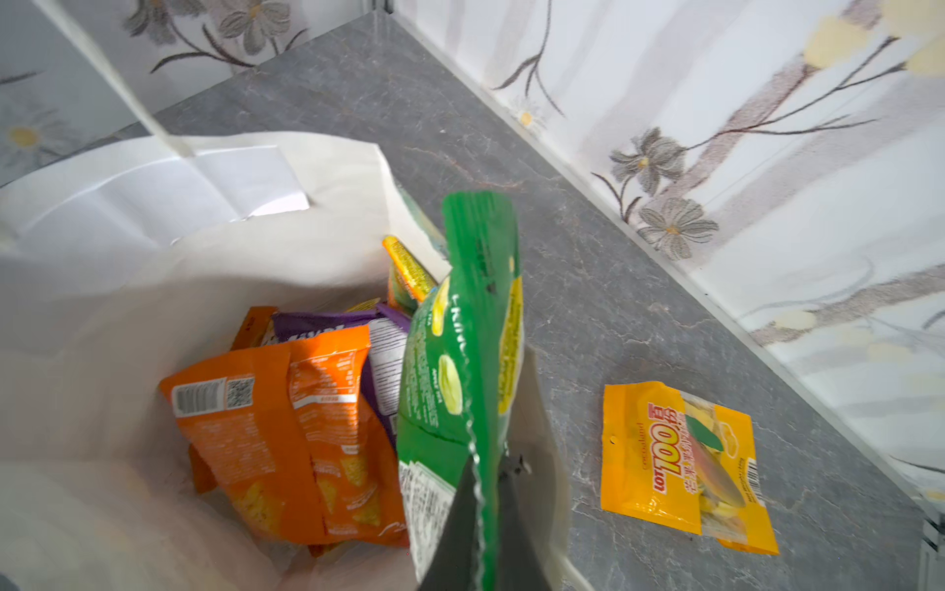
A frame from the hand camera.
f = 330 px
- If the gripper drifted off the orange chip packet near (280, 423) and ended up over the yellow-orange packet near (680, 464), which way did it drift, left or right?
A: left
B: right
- B
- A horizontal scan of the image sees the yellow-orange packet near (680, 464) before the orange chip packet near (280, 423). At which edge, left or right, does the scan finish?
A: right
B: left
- B
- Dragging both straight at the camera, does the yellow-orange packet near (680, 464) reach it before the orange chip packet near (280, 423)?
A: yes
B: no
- B
